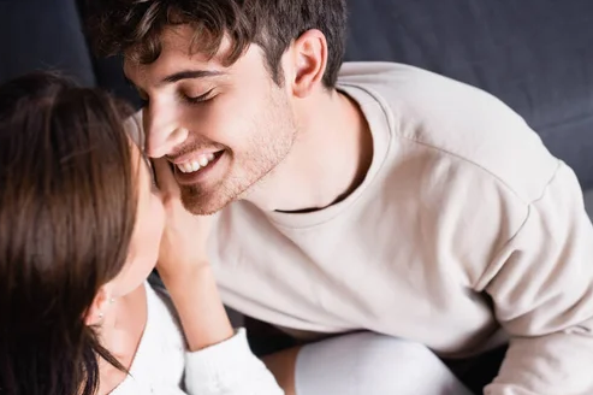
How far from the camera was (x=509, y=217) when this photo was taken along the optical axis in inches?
40.3

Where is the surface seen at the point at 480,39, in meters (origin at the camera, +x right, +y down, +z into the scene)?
(0.38, -0.32, 1.55)

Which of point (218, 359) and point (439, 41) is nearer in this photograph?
point (218, 359)

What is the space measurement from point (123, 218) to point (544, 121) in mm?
1005

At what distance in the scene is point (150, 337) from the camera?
1.05m

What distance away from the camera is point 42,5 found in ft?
5.45

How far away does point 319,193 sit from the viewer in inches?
43.7

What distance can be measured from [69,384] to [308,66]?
1.73 ft

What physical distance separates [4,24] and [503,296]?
1.19m

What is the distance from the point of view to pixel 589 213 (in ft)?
5.58

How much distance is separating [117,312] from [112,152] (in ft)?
1.26

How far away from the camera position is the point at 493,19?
158 centimetres

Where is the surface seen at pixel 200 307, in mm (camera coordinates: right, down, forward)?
(-140, 160, 1094)

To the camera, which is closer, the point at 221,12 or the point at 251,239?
the point at 221,12

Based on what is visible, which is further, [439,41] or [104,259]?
[439,41]

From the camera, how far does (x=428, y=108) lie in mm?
1065

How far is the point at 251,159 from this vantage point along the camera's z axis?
40.6 inches

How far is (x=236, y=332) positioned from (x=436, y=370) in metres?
0.34

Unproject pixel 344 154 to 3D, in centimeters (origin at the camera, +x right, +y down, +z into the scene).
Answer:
(7, -6, 108)

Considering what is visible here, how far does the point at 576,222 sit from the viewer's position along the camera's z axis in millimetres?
1052

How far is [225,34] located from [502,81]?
749mm

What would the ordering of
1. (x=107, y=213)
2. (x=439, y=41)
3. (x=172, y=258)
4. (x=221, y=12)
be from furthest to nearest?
(x=439, y=41) > (x=172, y=258) > (x=221, y=12) > (x=107, y=213)

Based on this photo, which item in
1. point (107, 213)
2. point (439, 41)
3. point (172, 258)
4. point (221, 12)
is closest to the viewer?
point (107, 213)
